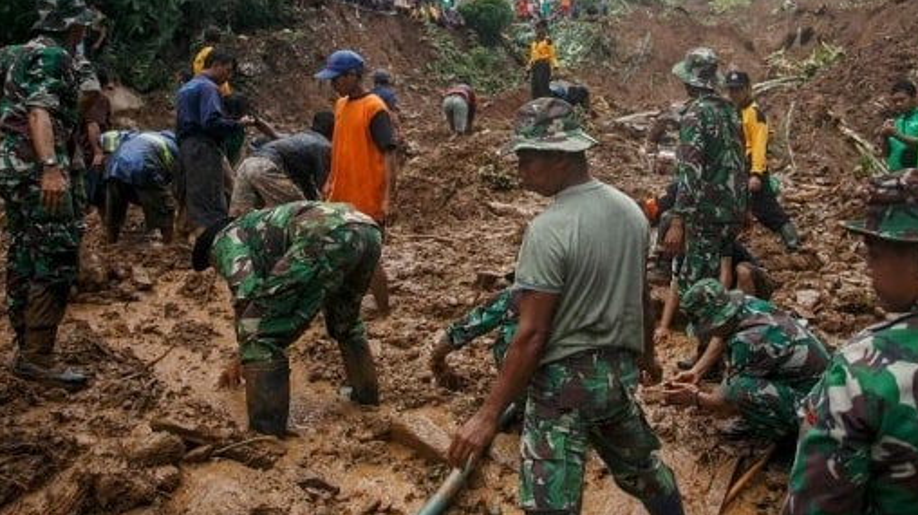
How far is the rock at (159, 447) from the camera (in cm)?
306.6
